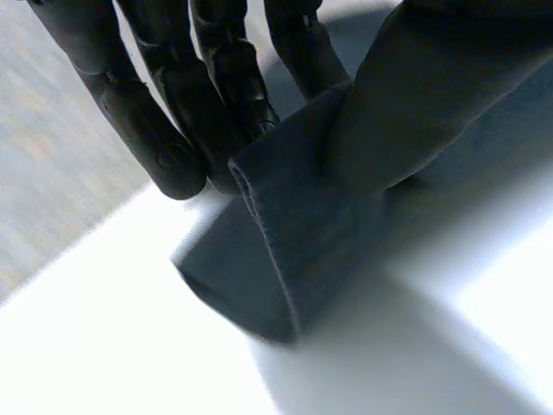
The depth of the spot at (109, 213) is 603 mm.
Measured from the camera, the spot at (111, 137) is 565 mm away.
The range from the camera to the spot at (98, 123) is 551 mm.
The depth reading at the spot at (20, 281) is 591 mm.
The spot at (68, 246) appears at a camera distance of 601 mm.
